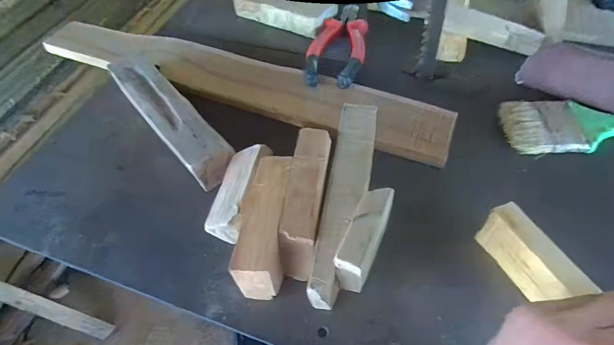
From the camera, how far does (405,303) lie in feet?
0.866

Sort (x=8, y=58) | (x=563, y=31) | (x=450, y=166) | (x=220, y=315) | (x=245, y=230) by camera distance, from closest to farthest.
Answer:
(x=245, y=230) → (x=220, y=315) → (x=450, y=166) → (x=563, y=31) → (x=8, y=58)

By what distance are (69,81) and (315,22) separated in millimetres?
1025

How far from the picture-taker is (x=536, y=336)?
0.181 m

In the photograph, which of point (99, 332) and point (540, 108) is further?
point (99, 332)

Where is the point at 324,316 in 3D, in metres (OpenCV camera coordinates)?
(0.013, 0.106, 0.257)

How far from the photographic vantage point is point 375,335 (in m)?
0.251

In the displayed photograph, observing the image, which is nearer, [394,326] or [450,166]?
[394,326]

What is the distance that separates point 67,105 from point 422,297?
1.251 m

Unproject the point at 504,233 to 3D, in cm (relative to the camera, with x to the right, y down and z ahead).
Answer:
(14.1, 4.4, 24.9)

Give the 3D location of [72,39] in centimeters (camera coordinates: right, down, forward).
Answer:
(-30.6, -17.4, 45.6)

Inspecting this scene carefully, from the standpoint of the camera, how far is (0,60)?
3.578ft

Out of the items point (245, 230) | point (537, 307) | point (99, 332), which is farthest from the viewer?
point (99, 332)

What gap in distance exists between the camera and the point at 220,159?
31.6cm

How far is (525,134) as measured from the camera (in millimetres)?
331

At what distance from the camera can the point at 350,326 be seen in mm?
254

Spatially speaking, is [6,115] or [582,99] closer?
[582,99]

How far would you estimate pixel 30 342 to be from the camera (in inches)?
36.79

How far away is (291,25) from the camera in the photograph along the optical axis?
45.4 cm

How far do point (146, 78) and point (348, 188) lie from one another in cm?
25.7

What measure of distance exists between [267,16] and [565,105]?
363 mm

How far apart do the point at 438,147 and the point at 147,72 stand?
1.013 ft

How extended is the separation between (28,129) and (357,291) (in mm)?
1198
